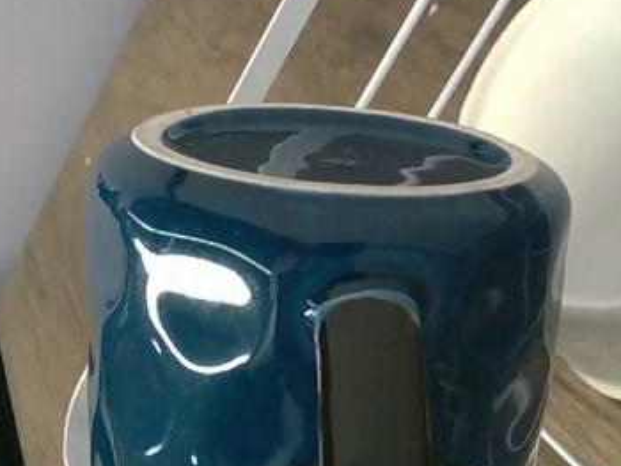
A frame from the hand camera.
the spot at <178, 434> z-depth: 4.2 in
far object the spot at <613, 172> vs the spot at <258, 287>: the spot at <613, 172>
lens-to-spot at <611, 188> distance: 6.8 in
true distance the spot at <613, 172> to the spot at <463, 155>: 2.2 in
